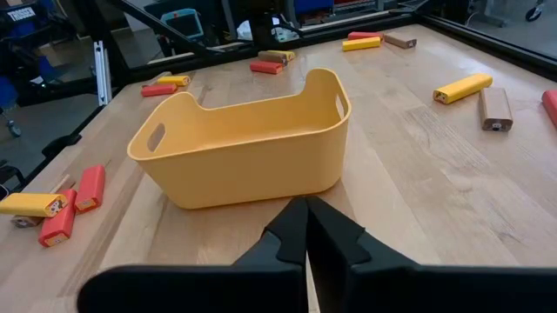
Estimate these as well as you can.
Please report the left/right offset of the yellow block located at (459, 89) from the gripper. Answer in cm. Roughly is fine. 21 cm right to line up with the yellow block located at (459, 89).
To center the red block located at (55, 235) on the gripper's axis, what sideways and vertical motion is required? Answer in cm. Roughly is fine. The alignment correction needed for the red block located at (55, 235) in the gripper's frame is 24 cm left and 12 cm down.
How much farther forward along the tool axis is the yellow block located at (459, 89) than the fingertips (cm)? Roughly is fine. Estimated 26 cm.
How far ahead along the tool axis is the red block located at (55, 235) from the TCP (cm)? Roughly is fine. Looks like 14 cm.
